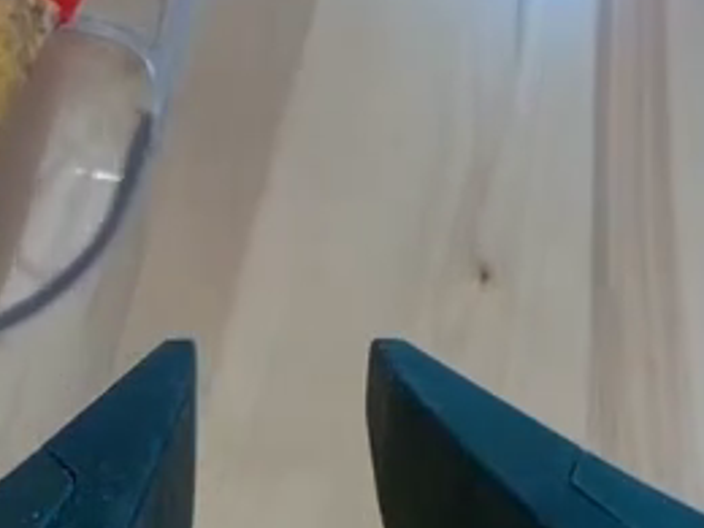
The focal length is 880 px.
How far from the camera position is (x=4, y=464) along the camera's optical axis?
199mm

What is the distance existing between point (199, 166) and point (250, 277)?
0.039 metres

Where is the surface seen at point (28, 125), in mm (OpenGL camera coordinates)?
(-95, 40, -244)

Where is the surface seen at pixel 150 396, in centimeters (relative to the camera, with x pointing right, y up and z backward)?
(-2.0, -1.3, -8.6)

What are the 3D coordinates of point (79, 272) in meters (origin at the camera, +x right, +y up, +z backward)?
(-0.073, -0.002, -0.226)

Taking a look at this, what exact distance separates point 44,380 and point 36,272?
3.1 centimetres

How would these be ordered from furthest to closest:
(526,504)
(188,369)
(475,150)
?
1. (475,150)
2. (188,369)
3. (526,504)

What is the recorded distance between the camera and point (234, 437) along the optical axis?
0.215 meters

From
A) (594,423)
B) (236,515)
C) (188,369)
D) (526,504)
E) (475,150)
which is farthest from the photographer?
(475,150)

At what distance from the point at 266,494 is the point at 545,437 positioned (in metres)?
0.139

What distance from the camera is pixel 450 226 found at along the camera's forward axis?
260 millimetres

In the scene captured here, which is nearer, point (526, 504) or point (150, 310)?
point (526, 504)

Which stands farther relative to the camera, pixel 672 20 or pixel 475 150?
pixel 672 20

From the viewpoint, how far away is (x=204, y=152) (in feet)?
0.831

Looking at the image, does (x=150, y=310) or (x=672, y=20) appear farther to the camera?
(x=672, y=20)

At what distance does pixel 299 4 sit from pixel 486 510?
0.241 metres

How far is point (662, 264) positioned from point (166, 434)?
21.9cm

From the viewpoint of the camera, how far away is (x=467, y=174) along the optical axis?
0.270 meters

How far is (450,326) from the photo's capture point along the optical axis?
0.800ft

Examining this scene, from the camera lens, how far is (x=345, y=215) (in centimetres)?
25.3

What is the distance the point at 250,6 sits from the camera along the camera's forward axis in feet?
0.932

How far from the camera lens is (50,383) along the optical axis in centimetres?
21.1

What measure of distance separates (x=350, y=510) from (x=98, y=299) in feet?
0.270
